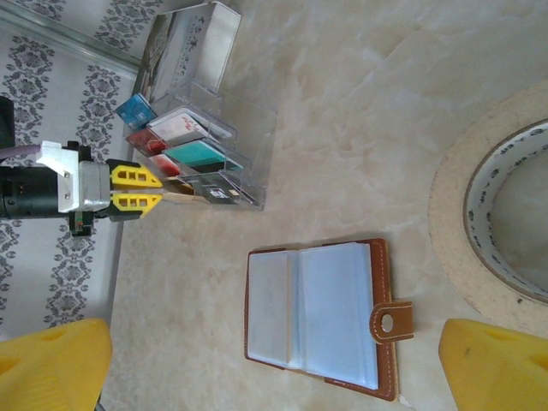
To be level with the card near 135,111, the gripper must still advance 331 mm.
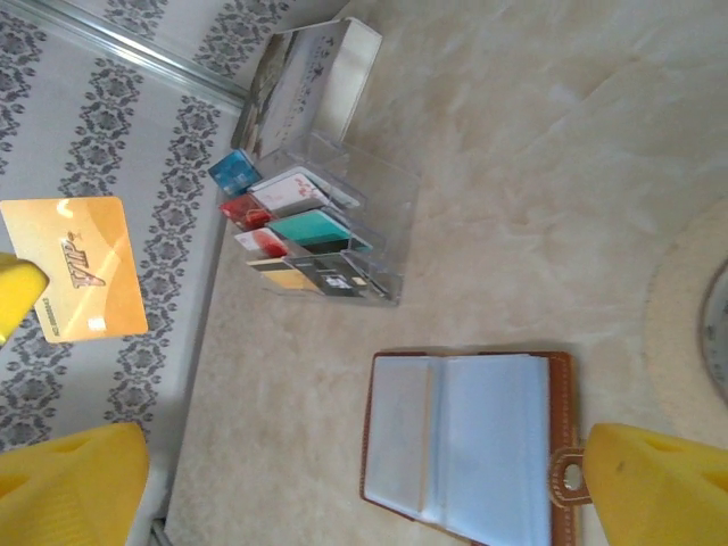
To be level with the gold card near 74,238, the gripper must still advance 146 mm.
